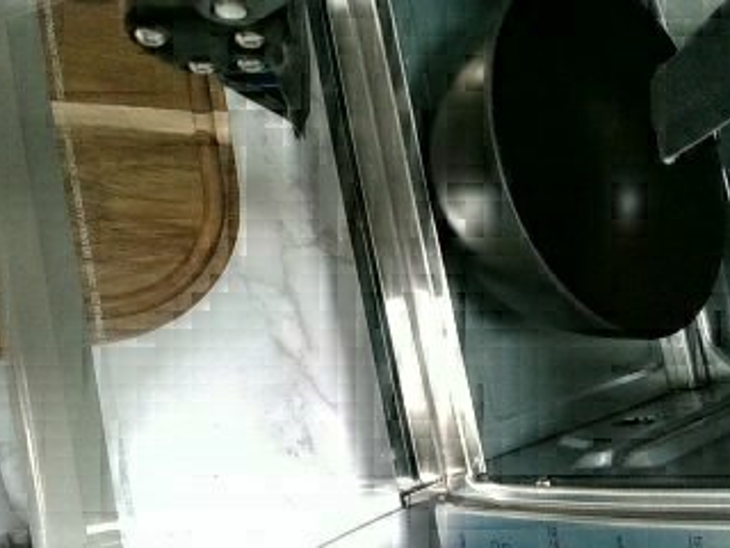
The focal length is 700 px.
Prompt: which of the spot at [639, 259] and the spot at [149, 311] does the camera see from farther away
A) the spot at [149, 311]
B) the spot at [639, 259]
Response: B) the spot at [639, 259]

Prompt: Which is closer: the spot at [334, 69], the spot at [678, 202]?
A) the spot at [678, 202]
B) the spot at [334, 69]
Response: B) the spot at [334, 69]

Prompt: the depth at the spot at [277, 211]?
A) 49.2 centimeters
B) 31.4 centimeters
Response: B) 31.4 centimeters

